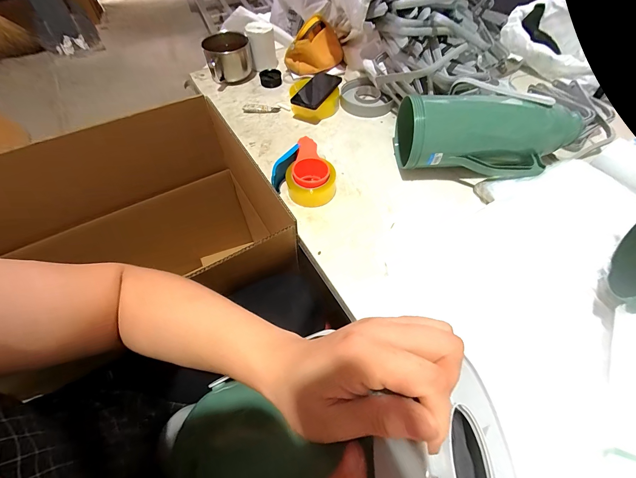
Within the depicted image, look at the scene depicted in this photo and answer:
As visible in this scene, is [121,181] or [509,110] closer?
[509,110]

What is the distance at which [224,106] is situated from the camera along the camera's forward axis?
841mm

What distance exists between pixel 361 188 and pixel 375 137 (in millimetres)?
204

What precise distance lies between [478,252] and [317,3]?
3.154 feet

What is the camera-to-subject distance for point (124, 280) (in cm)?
29.3

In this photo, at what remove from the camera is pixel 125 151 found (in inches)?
33.17

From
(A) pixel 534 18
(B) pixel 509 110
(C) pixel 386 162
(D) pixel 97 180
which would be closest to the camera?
(B) pixel 509 110

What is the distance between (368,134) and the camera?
77.6cm

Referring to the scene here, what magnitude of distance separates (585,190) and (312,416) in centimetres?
66.3

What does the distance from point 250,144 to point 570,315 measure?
736mm

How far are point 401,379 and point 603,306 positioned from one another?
487 millimetres

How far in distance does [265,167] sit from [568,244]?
627mm

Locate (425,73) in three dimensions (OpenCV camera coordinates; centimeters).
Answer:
(25.0, -38.4, 66.0)

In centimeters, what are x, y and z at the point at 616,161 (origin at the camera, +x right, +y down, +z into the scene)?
(65.8, -17.1, 62.4)

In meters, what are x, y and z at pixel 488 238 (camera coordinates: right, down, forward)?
(0.321, -0.001, 0.534)

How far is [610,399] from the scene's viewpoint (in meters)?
0.369

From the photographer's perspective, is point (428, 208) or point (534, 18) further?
point (534, 18)

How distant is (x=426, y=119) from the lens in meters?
0.577

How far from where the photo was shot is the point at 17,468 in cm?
18.9

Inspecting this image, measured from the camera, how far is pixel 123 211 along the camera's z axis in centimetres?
88.6

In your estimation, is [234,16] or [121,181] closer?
[121,181]

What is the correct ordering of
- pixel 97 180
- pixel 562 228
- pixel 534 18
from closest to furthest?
pixel 562 228 < pixel 97 180 < pixel 534 18

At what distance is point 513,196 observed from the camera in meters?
0.572
